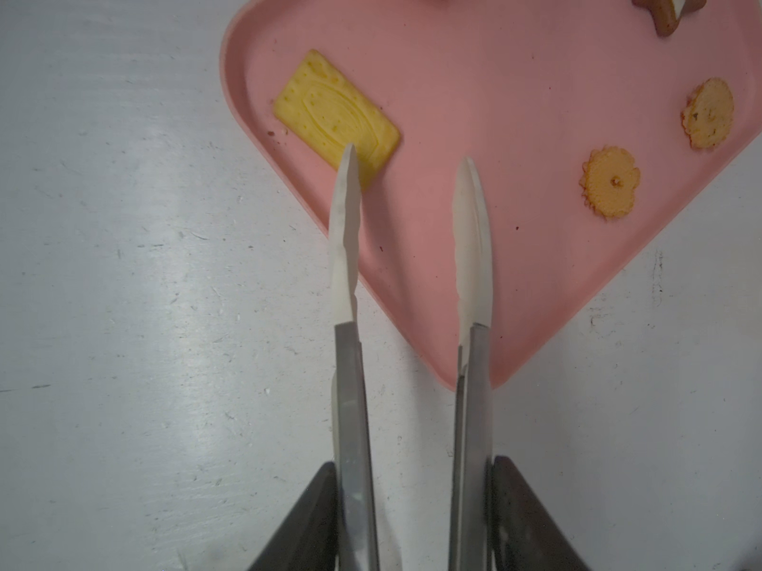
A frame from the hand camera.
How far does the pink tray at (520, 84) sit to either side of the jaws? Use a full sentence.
The horizontal offset in the image from the tool tip to the pink tray is 70mm right.
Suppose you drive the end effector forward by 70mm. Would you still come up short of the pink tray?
yes
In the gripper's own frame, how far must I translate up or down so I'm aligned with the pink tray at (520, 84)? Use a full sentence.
In the gripper frame, the vertical correction needed to align with the pink tray at (520, 84) is 109mm up.
